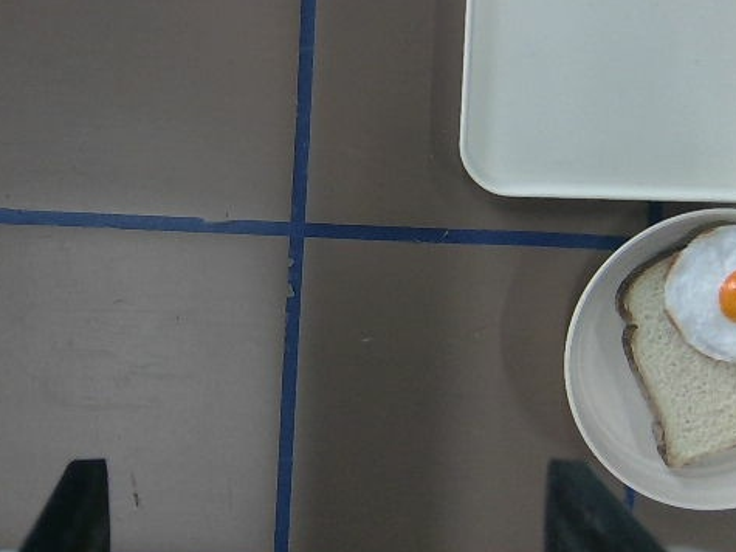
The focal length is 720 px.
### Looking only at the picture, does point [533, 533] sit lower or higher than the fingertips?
Lower.

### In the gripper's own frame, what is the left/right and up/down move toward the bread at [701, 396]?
0.273 metres right, 0.094 metres down.

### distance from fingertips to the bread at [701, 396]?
Roughly 0.421 metres.

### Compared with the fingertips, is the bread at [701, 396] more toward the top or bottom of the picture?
Top.

